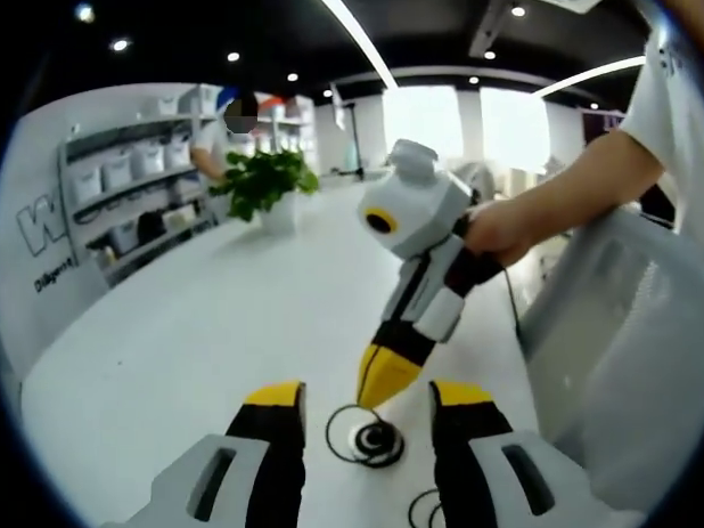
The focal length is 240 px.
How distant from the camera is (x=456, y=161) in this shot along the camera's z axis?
4378 mm

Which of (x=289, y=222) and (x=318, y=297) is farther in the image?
(x=289, y=222)

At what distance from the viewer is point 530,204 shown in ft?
0.56

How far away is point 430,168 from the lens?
0.501 feet

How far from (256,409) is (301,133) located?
15.562 ft

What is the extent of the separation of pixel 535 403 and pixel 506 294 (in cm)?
19.5

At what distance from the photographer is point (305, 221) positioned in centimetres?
87.2

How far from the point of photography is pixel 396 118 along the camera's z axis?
14.538ft

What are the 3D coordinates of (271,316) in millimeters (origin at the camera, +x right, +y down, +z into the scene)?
(-125, 81, 355)

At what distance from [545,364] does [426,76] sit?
5620 millimetres

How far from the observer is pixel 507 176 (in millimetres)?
4026

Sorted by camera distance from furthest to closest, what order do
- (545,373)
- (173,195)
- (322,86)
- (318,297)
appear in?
1. (322,86)
2. (173,195)
3. (318,297)
4. (545,373)

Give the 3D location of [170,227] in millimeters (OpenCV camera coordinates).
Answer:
(-1762, -361, 1844)

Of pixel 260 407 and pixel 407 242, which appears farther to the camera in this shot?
pixel 407 242

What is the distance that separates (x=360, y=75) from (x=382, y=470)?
5.11 metres

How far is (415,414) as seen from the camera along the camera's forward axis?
0.18 meters

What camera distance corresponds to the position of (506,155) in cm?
391.6
